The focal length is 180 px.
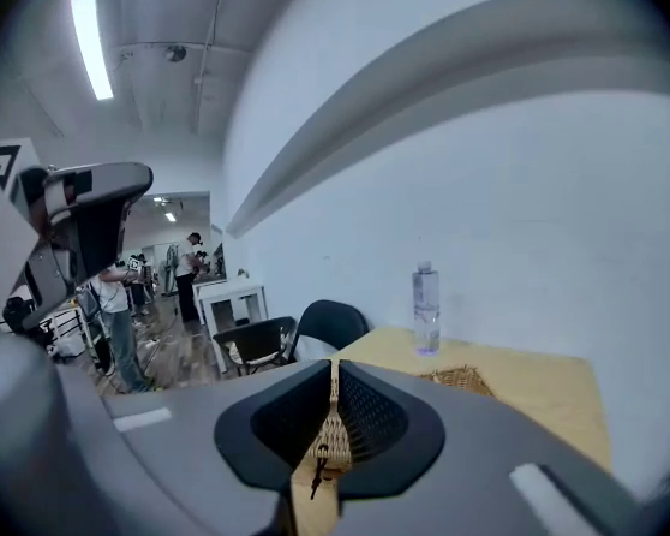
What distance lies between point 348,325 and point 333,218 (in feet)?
1.453

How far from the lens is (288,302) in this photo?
4.004ft

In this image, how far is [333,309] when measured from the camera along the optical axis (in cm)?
75.8

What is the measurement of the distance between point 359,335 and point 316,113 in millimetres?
775

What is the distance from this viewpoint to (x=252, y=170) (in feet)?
3.420

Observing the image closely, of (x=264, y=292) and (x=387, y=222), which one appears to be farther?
(x=264, y=292)

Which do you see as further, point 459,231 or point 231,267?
point 231,267

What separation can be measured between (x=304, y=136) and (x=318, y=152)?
13.9 cm

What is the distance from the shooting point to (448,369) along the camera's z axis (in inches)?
8.65

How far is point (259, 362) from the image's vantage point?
985 millimetres

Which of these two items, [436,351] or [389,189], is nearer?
[436,351]

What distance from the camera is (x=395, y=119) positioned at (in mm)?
448

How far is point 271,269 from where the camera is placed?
139.4 centimetres

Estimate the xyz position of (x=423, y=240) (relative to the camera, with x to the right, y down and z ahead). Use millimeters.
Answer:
(244, -76, 467)

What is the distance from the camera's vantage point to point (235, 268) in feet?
7.983

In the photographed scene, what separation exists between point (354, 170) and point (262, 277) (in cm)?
133.1

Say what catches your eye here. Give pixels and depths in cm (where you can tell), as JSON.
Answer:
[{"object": "small dark latch", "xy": [318, 469]}, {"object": "bottle", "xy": [424, 310], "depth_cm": 38.4}, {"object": "wicker lid", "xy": [328, 435]}]

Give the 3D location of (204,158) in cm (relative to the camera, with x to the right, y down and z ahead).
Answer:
(-197.3, -167.0, 216.6)
